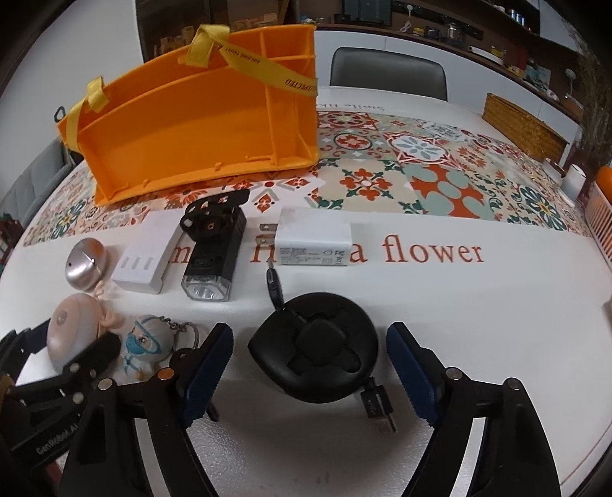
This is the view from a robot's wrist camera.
The additional distance from the camera to the orange crate @ (197, 127), beyond the white charger @ (313, 241), is 3.6 centimeters.
Of the patterned runner @ (421, 168) and pixel (169, 380), the more distant from the viewpoint is the patterned runner @ (421, 168).
Pixel (136, 202) and the patterned runner @ (421, 168) sit about 33.5 centimeters from each other.
